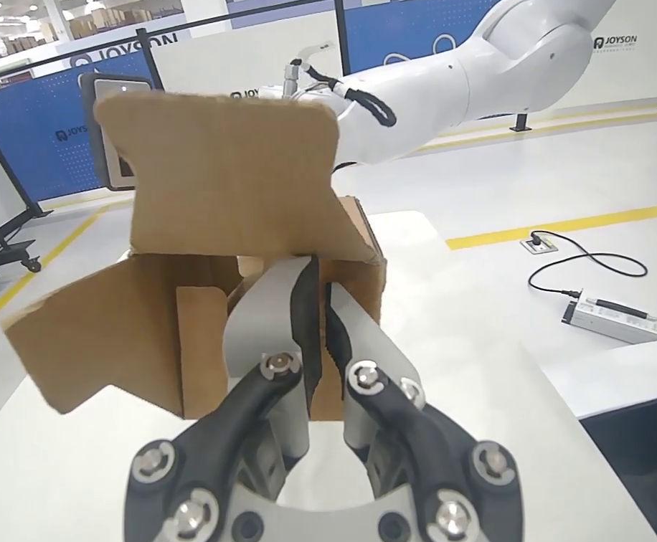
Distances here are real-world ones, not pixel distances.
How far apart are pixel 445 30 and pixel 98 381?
10.475 ft

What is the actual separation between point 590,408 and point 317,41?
2832mm

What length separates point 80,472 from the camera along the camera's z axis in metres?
0.294

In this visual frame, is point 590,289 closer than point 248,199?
No

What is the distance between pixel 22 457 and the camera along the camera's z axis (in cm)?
31.2

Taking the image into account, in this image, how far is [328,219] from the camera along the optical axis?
105 mm

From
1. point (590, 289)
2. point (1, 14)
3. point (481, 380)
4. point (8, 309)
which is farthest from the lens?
point (1, 14)

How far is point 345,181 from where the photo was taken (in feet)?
8.629

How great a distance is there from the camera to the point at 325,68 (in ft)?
8.686

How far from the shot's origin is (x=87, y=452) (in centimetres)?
31.1

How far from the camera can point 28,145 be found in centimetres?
278.4

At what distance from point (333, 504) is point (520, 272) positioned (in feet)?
4.800

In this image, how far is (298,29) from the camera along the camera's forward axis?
2509 millimetres

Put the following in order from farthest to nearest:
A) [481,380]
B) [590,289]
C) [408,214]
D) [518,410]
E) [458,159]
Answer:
[458,159]
[590,289]
[408,214]
[481,380]
[518,410]

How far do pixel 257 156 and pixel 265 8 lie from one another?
3.052 m

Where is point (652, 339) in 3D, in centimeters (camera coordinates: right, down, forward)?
(100.0, 20.8, 100.2)

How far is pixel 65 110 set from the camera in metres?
2.676

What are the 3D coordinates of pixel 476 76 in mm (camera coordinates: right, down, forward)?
(152, -200, 355)

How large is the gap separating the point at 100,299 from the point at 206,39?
10.071 ft

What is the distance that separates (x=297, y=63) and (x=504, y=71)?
229 mm

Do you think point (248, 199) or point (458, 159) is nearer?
point (248, 199)

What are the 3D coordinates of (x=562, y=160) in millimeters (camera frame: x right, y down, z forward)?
(1635, -775, 2378)

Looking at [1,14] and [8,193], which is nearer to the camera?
[8,193]
